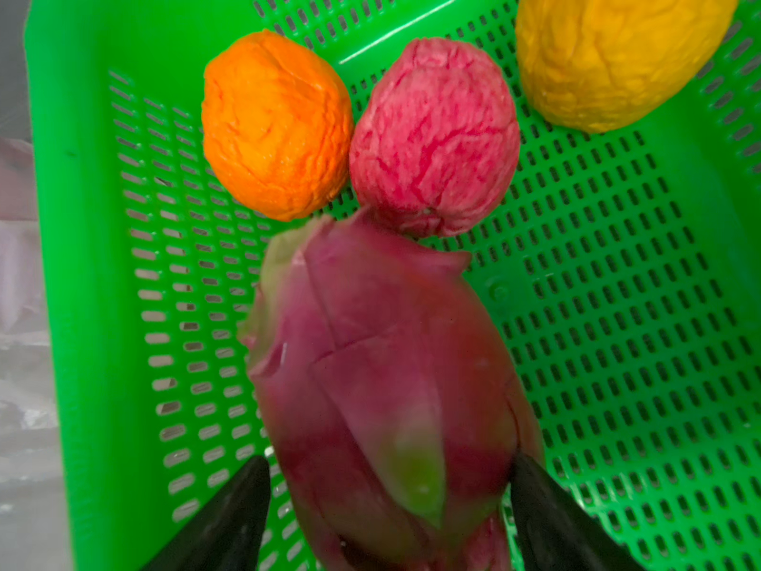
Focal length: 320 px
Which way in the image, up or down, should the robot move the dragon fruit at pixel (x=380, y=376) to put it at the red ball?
up
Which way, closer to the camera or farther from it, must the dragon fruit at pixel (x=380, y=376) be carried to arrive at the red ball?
farther
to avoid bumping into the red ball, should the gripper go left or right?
left
